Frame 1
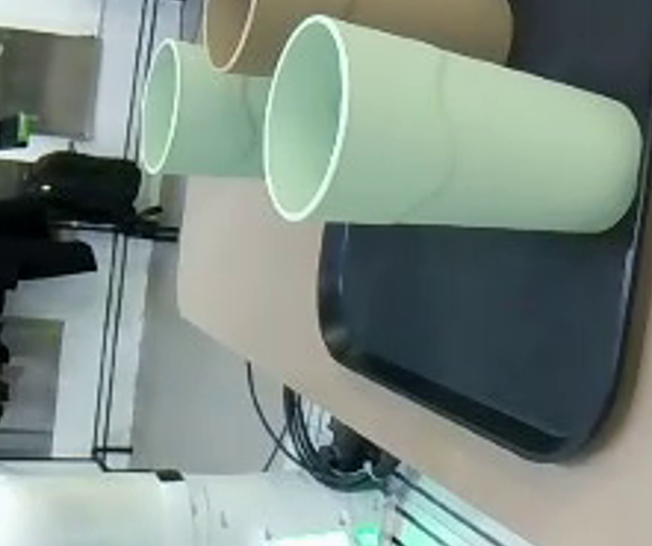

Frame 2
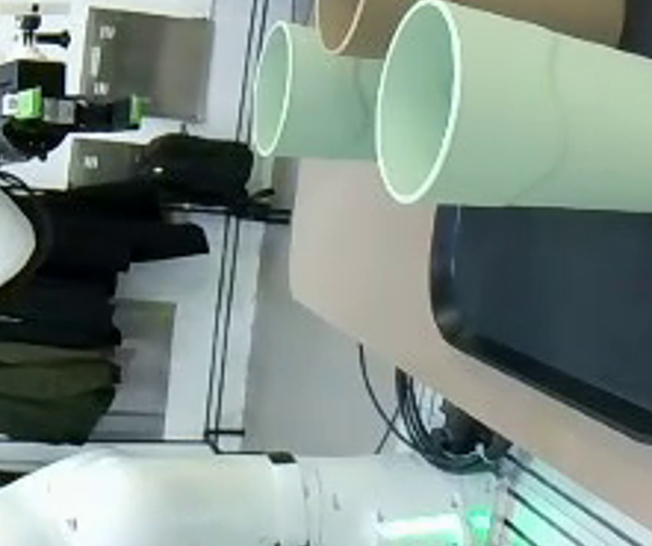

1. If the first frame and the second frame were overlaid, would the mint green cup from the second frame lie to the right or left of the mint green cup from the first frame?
right
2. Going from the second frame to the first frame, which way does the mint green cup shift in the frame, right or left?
left
